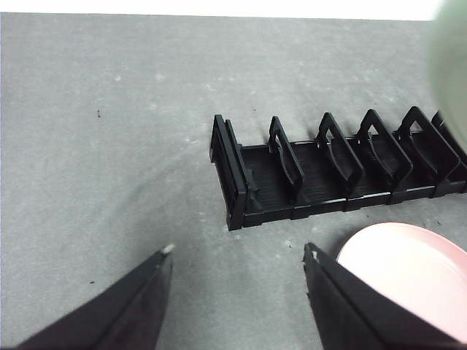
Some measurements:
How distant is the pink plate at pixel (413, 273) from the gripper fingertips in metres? Distance is 0.352 meters.
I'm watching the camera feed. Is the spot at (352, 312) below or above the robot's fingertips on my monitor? In the photo, the spot at (352, 312) is below the robot's fingertips.
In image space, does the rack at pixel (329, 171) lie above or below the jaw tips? The rack at pixel (329, 171) appears above the jaw tips in the photo.
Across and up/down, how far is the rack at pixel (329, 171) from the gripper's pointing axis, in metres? Move 0.123 meters right and 0.084 meters down.
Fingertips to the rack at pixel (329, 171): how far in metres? Roughly 0.357 meters.
